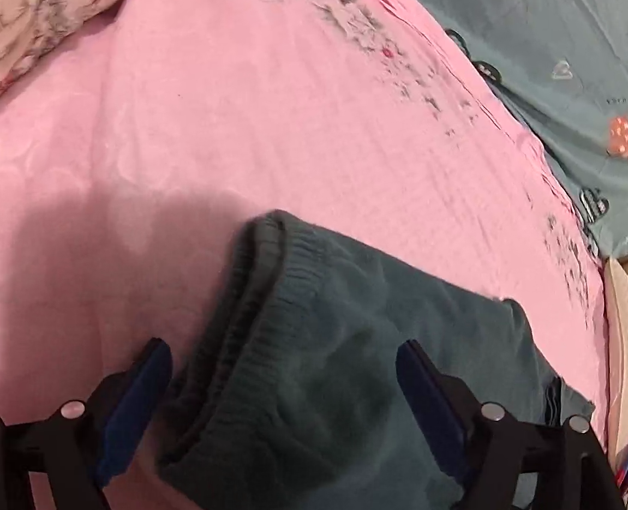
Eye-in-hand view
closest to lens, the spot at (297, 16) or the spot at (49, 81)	spot at (49, 81)
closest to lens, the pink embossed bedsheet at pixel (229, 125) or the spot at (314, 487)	spot at (314, 487)
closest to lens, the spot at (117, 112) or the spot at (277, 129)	spot at (117, 112)
